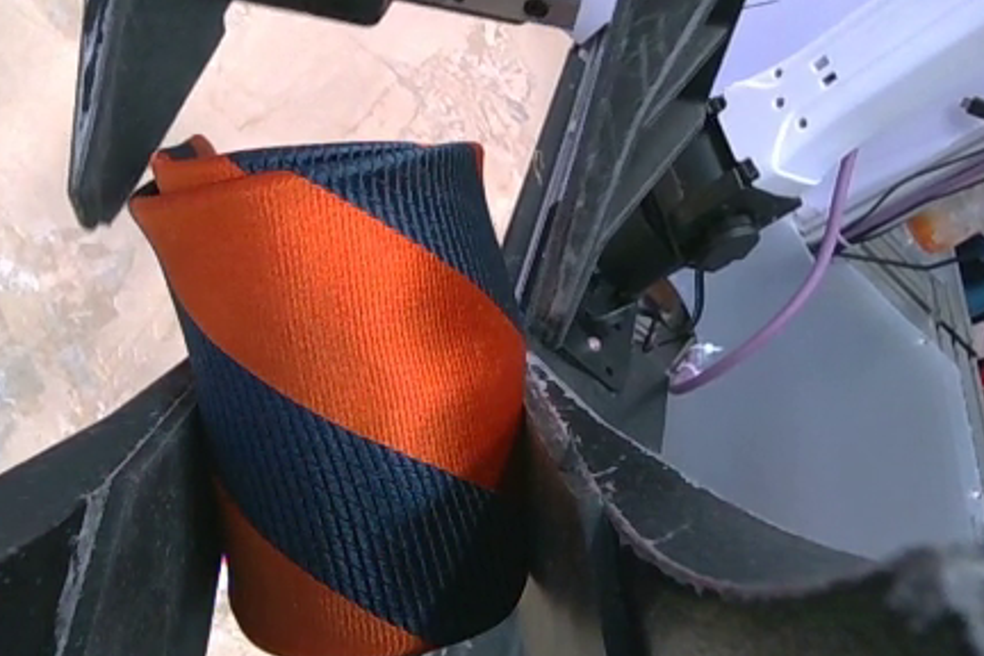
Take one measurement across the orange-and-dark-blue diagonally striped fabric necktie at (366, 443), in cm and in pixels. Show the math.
True span: about 6.1 cm
Edges: (299, 148), (415, 654)
Span in the image = sqrt((415 - 299)^2 + (654 - 148)^2) = 519 px
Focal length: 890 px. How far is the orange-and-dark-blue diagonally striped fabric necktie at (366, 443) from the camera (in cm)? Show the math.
Distance = focal length * true span / span in the image = 890 * 6.1 / 519 = 10.5 cm
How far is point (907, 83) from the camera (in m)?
0.444
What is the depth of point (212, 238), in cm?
10.7
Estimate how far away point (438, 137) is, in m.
0.597
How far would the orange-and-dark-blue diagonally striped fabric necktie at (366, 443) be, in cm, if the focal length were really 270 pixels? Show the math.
Distance = focal length * true span / span in the image = 270 * 6.1 / 519 = 3.2 cm
